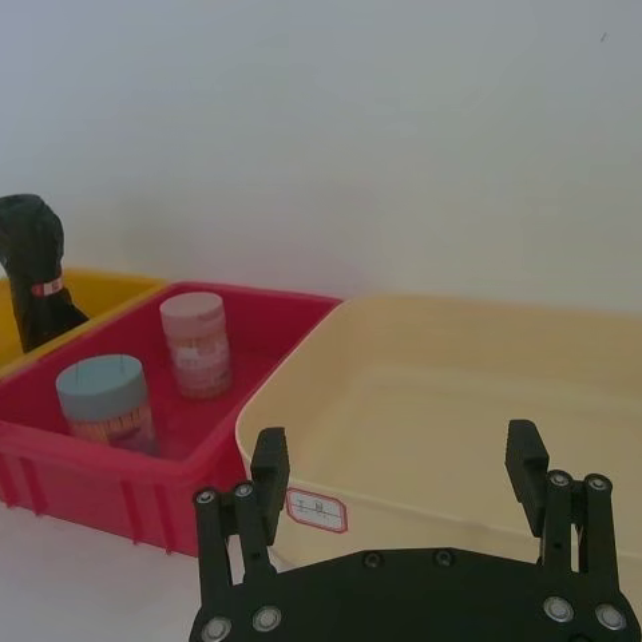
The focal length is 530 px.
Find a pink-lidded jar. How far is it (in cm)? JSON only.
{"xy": [194, 314], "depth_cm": 41.4}
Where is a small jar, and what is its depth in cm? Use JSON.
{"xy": [102, 391], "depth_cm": 30.9}
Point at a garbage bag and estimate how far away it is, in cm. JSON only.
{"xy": [24, 230], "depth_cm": 41.5}
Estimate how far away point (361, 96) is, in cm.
41.2
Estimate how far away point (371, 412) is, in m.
0.435
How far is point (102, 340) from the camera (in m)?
0.419
